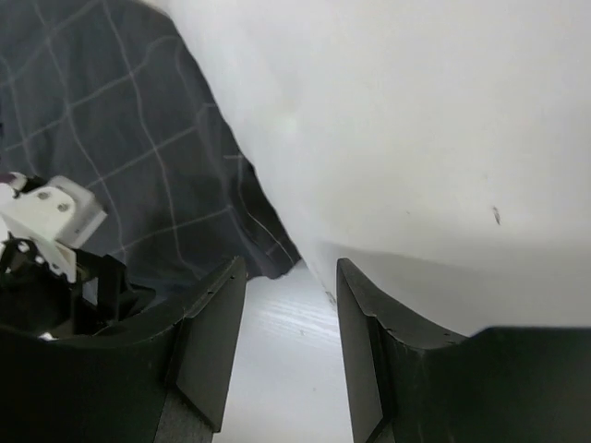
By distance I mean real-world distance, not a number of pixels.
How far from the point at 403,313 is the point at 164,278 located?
14.81 inches

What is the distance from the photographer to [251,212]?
345 millimetres

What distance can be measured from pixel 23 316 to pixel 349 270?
26.4 centimetres

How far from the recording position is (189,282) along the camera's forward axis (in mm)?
400

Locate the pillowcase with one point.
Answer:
[120,129]

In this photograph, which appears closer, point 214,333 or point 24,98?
point 214,333

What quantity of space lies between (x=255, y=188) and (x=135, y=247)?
0.188 m

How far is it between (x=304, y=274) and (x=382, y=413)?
1.005ft

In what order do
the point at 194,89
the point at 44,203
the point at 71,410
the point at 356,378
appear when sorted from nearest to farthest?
the point at 71,410, the point at 356,378, the point at 44,203, the point at 194,89

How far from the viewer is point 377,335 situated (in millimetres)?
75

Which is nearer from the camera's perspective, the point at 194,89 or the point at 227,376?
the point at 227,376

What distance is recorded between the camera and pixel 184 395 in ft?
0.251

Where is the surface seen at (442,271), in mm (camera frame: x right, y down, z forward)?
(76, 29, 198)

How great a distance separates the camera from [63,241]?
9.95 inches

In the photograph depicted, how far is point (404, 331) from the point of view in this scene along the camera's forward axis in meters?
0.075

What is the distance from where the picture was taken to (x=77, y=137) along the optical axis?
0.431 m

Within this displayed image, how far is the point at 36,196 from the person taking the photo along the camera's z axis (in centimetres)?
25.2

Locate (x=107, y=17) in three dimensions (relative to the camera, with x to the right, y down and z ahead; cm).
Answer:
(-21.0, -21.7, 38.4)
